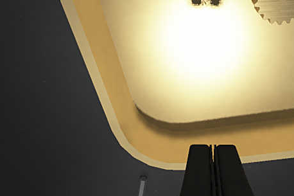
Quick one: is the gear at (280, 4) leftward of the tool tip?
No
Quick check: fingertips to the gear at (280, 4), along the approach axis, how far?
Approximately 4.4 inches
